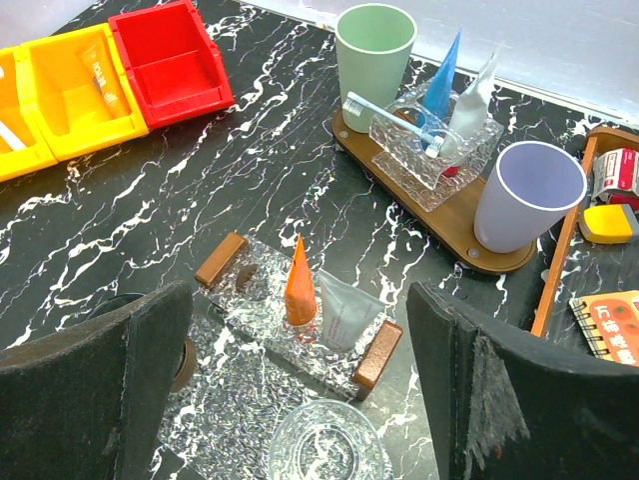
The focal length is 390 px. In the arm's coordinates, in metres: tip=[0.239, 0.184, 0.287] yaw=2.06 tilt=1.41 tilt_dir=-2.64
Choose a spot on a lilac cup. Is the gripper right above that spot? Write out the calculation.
Lilac cup: at (537, 182)
Spot straight below the gripper: (321, 402)
Offset right in the image ≈ 0.217 m
Offset up in the image ≈ 0.182 m
Image right, in the arm's axes = (cos(yaw), sin(yaw)) = (cos(2.06), sin(2.06)) = (-0.470, 0.883)
Image up, in the arm's axes = (-sin(yaw), cos(yaw)) = (-0.883, -0.470)
Move = offset right × image right + offset up × image up = 0.217 × (-0.470, 0.883) + 0.182 × (-0.883, -0.470) = (-0.263, 0.106) m
Target = tip + move = (0.239, 0.184) + (-0.263, 0.106) = (-0.024, 0.290) m
Length of the move = √((-0.263)² + 0.106²) = 0.284 m
Lined up (within 0.02 m)? 0.284 ≥ 0.02, so no
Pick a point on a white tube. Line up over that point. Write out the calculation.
White tube: at (349, 309)
Spot straight below the gripper: (321, 402)
Offset right in the image ≈ 0.025 m
Offset up in the image ≈ 0.039 m
Image right, in the arm's axes = (cos(yaw), sin(yaw)) = (cos(2.06), sin(2.06)) = (-0.470, 0.883)
Image up, in the arm's axes = (-sin(yaw), cos(yaw)) = (-0.883, -0.470)
Move = offset right × image right + offset up × image up = 0.025 × (-0.470, 0.883) + 0.039 × (-0.883, -0.470) = (-0.046, 0.004) m
Target = tip + move = (0.239, 0.184) + (-0.046, 0.004) = (0.193, 0.188) m
Length of the move = √((-0.046)² + 0.004²) = 0.046 m
Lined up already (within 0.02 m)? 0.046 ≥ 0.02, so no
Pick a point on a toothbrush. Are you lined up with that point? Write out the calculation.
Toothbrush: at (353, 105)
Spot straight below the gripper: (321, 402)
Offset right in the image ≈ 0.038 m
Offset up in the image ≈ 0.240 m
Image right, in the arm's axes = (cos(yaw), sin(yaw)) = (cos(2.06), sin(2.06)) = (-0.470, 0.883)
Image up, in the arm's axes = (-sin(yaw), cos(yaw)) = (-0.883, -0.470)
Move = offset right × image right + offset up × image up = 0.038 × (-0.470, 0.883) + 0.240 × (-0.883, -0.470) = (-0.230, -0.079) m
Target = tip + move = (0.239, 0.184) + (-0.230, -0.079) = (0.009, 0.105) m
Length of the move = √((-0.230)² + (-0.079)²) = 0.243 m
Lined up (within 0.02 m)? 0.243 ≥ 0.02, so no
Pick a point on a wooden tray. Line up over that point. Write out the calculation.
Wooden tray: at (449, 222)
Spot straight below the gripper: (321, 402)
Offset right in the image ≈ 0.148 m
Offset up in the image ≈ 0.185 m
Image right, in the arm's axes = (cos(yaw), sin(yaw)) = (cos(2.06), sin(2.06)) = (-0.470, 0.883)
Image up, in the arm's axes = (-sin(yaw), cos(yaw)) = (-0.883, -0.470)
Move = offset right × image right + offset up × image up = 0.148 × (-0.470, 0.883) + 0.185 × (-0.883, -0.470) = (-0.233, 0.044) m
Target = tip + move = (0.239, 0.184) + (-0.233, 0.044) = (0.006, 0.228) m
Length of the move = √((-0.233)² + 0.044²) = 0.237 m
Lined up already (within 0.02 m)? 0.237 ≥ 0.02, so no
